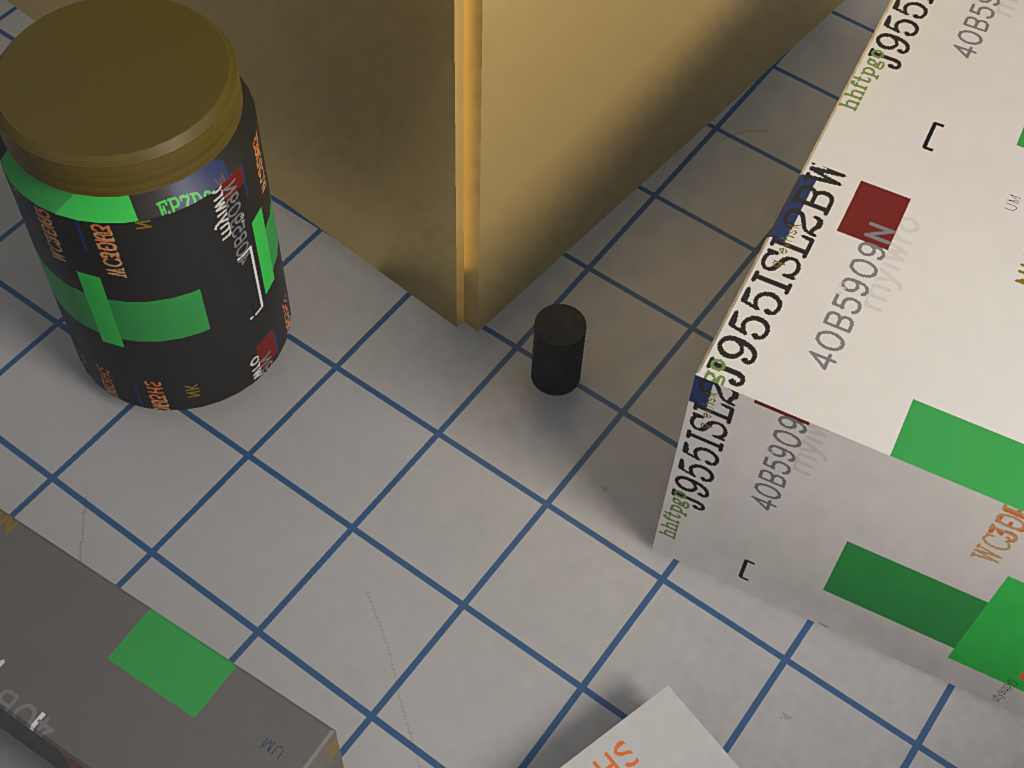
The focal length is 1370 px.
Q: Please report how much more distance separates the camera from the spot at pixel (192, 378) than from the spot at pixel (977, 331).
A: Around 0.073 m deeper.
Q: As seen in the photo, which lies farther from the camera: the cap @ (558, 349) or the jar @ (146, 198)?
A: Looks like the cap.
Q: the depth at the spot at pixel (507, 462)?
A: About 0.431 m.
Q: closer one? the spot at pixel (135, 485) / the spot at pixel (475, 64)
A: Closer: the spot at pixel (475, 64)
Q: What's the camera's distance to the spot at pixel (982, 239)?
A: 0.363 m.
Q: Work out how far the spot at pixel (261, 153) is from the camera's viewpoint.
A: It's 0.388 m away.
